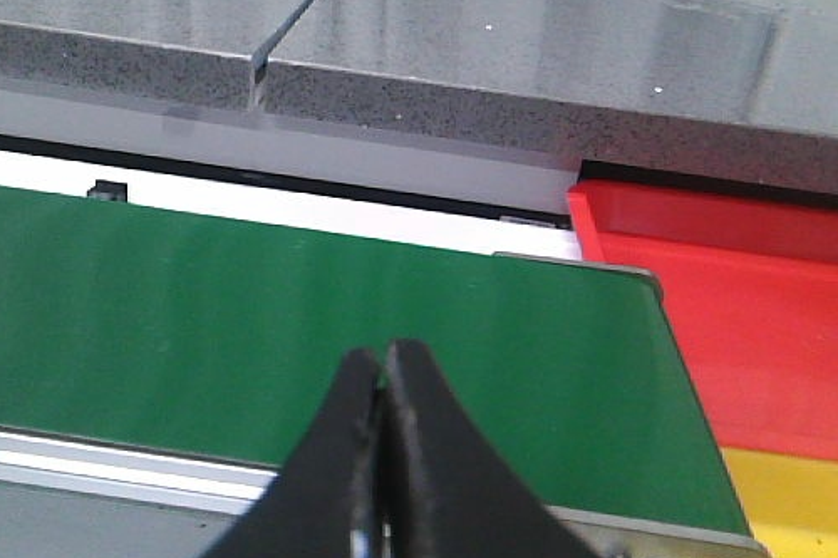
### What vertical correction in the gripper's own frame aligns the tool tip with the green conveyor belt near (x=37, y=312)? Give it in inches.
The TCP, moving up or down in the tool frame to center on the green conveyor belt near (x=37, y=312), needs to go 3.2 inches down.

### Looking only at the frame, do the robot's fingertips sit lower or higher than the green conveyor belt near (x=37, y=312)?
The robot's fingertips are lower in the frame.

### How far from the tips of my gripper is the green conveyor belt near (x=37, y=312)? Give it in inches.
Around 9.1 inches to the green conveyor belt near (x=37, y=312).

